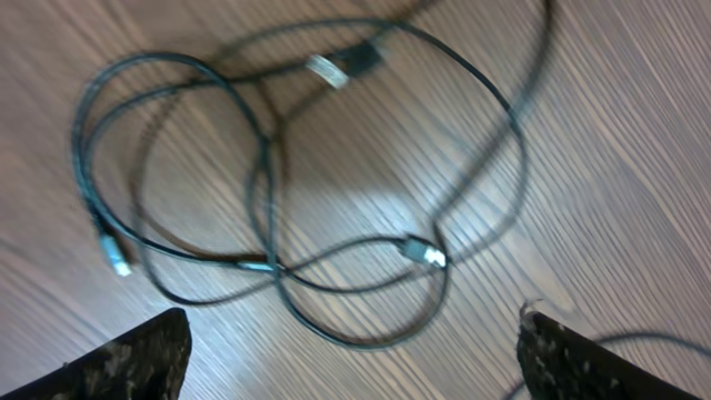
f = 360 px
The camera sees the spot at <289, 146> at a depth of twenty-four centimetres.
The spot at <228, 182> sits twenty-four centimetres from the camera.
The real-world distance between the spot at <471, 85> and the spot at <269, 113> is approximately thirteen centimetres.
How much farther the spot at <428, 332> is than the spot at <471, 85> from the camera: four centimetres.
